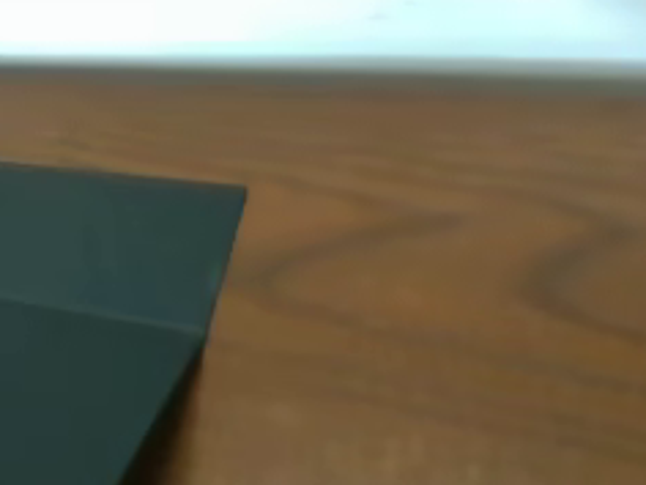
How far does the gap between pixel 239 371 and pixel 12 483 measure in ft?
0.366

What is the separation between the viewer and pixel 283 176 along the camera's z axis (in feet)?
1.477

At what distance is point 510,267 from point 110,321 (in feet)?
0.659

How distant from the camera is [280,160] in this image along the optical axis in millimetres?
454

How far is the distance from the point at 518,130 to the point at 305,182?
0.349 feet

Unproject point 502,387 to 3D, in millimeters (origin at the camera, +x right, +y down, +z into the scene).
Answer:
(76, 62, 376)

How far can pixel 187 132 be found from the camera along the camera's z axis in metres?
0.479

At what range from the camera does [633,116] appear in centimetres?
40.2

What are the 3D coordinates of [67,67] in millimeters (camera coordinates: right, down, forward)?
(-166, -114, 581)

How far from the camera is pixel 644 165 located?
39.2 centimetres

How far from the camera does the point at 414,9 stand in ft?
1.466

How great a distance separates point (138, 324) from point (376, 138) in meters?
0.151

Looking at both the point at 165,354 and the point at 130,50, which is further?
the point at 130,50

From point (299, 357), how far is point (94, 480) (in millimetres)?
105

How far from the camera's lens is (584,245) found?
387mm

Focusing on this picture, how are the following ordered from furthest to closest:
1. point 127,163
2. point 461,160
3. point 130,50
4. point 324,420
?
point 130,50, point 127,163, point 461,160, point 324,420

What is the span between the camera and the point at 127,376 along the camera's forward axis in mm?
421

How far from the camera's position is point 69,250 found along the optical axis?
0.476 m

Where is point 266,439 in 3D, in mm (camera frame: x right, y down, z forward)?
(-25, 90, 402)

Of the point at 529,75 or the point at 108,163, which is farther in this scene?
the point at 108,163

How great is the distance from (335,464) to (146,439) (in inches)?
3.32

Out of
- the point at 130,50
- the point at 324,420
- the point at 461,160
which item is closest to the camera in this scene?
the point at 324,420

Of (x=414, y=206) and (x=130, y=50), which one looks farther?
(x=130, y=50)
